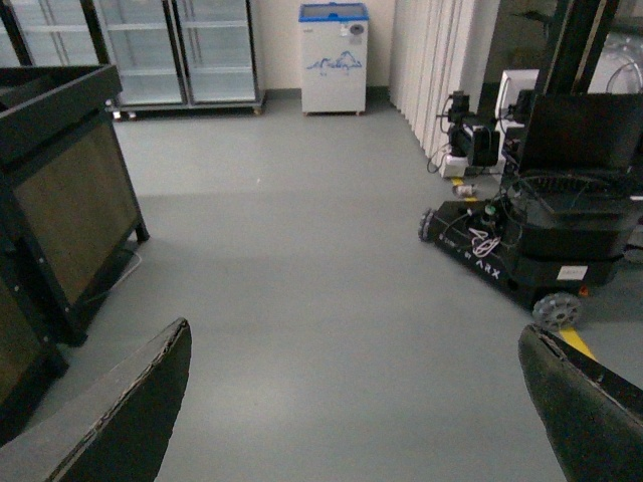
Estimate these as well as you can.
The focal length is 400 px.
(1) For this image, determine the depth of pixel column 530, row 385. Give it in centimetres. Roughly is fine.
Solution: 9 centimetres.
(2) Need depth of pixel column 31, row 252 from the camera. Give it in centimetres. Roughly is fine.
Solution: 101 centimetres.
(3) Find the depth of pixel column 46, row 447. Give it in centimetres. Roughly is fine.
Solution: 6 centimetres.
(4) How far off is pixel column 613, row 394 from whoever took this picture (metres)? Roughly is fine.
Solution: 0.07 metres.
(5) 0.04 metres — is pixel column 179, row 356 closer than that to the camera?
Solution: Nope.
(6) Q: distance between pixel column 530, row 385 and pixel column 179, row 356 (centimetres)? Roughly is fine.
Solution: 8 centimetres.
